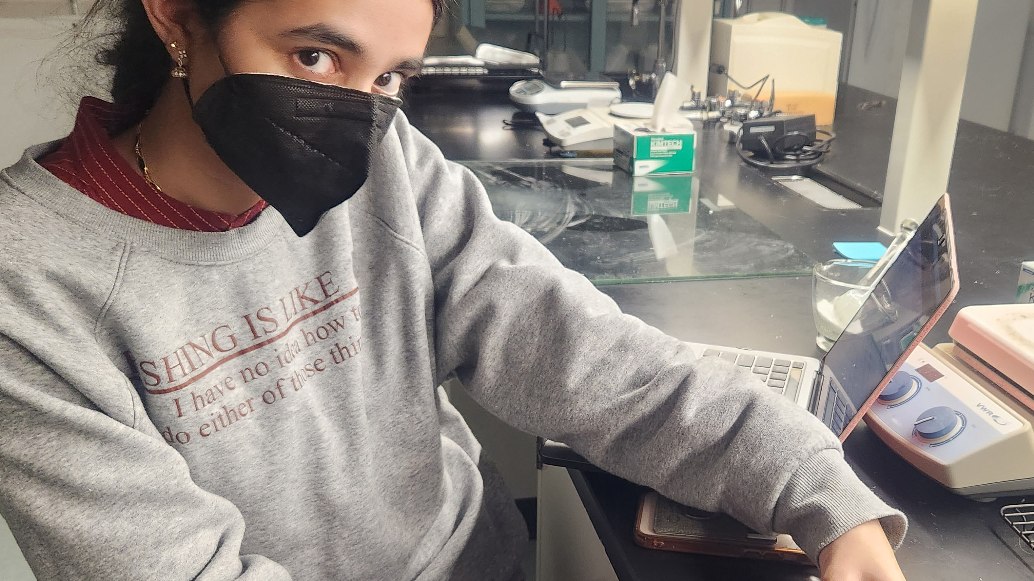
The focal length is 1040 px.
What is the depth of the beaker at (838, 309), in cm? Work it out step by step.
Edge pixels: (838, 258), (828, 349)
Actual size ≈ 10.2 cm
Apparent size = √((838 - 828)² + (349 - 258)²) = 92 px
Depth = focal length × actual size / apparent size = 1040 × 10.2 / 92 = 115.3 cm
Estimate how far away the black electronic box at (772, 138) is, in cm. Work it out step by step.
Edge pixels: (737, 135), (816, 135)
Actual size ≈ 16.3 cm
Apparent size = 816 - 737 = 79 px
Depth = focal length × actual size / apparent size = 1040 × 16.3 / 79 = 214.6 cm
